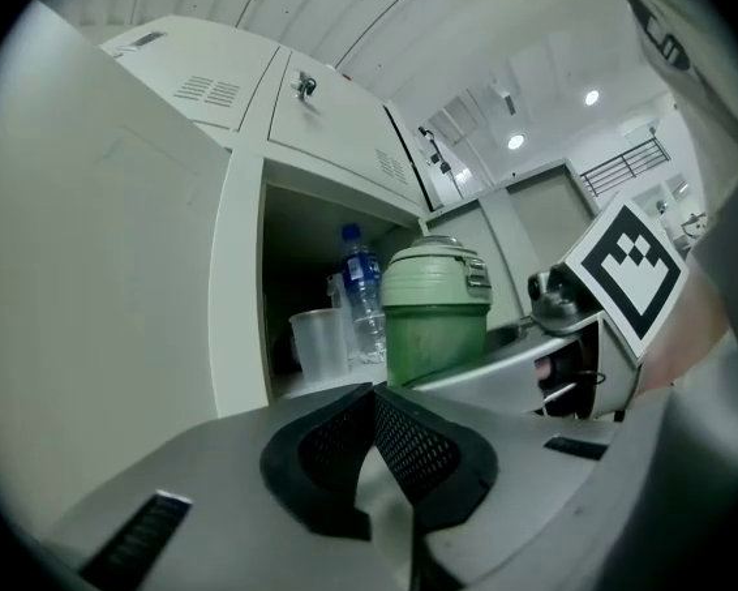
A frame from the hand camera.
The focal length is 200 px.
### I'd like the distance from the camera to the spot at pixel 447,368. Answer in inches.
Looks like 4.3 in.

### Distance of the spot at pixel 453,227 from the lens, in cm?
Around 28.4 cm.

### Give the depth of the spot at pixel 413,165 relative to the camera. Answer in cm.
37.0 cm, roughly.

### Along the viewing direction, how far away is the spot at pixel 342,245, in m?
It's about 0.325 m away.

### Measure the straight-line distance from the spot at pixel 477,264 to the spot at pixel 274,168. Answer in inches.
I'd say 7.8 in.

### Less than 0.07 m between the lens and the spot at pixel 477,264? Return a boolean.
False

